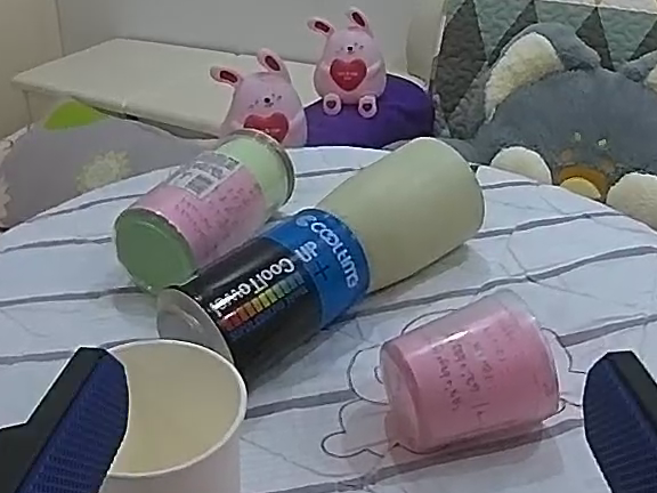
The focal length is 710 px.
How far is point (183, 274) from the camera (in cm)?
41.5
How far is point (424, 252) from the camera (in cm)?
43.7
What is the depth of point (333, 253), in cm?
38.9
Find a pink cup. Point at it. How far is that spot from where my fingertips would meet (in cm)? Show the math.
Where the fingertips would meet: at (358, 370), depth: about 12.9 cm
Pink cup: at (463, 376), depth: about 29.9 cm
Forward = object depth - fingertip depth = 29.9 - 12.9 = 17.0 cm
Right of the fingertips: about 4.8 cm
Down from the fingertips: about 5.2 cm
Straight-line distance = sqrt(forward^2 + right^2 + down^2) = sqrt(17.0^2 + 4.8^2 + 5.2^2) = 18.4 cm
